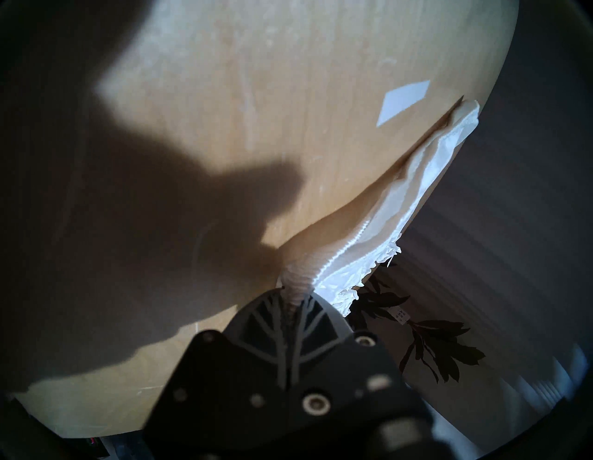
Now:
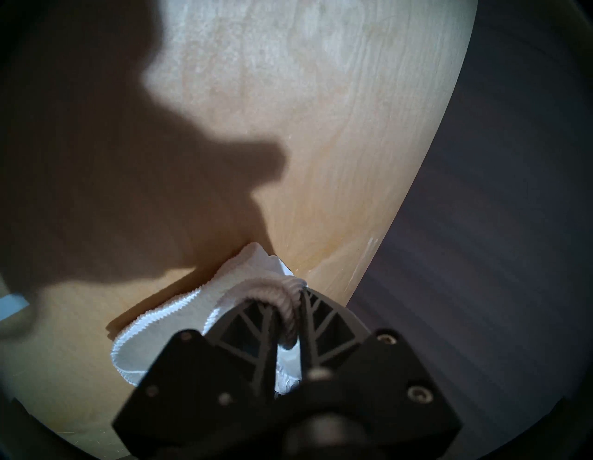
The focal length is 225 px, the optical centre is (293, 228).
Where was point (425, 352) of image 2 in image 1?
[462, 262]
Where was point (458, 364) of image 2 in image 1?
[495, 270]
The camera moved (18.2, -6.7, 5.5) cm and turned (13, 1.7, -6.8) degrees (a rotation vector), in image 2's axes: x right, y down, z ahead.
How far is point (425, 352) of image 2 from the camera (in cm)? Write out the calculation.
Same point in image 1: (462, 262)
Lens distortion: too large to triangulate
Depth ≈ 95.5 cm
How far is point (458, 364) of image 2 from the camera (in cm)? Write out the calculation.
Same point in image 1: (495, 270)
Lens distortion: too large to triangulate
Depth ≈ 82.6 cm
